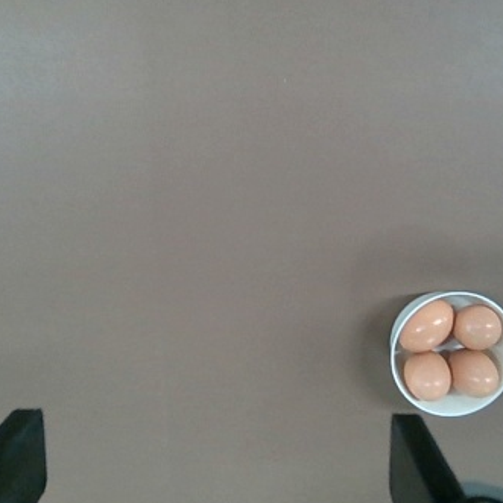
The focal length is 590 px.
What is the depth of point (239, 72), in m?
0.536
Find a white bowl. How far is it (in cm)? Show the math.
Pixel: (452, 406)
Endpoints: (454, 292), (454, 415)
Size in the image = 415 - 292 = 123 px
Physical size ≈ 11.4 cm
Distance = focal length × physical size / size in the image = 590 × 11.4 / 123 = 54.7 cm
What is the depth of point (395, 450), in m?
0.141
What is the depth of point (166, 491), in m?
0.585
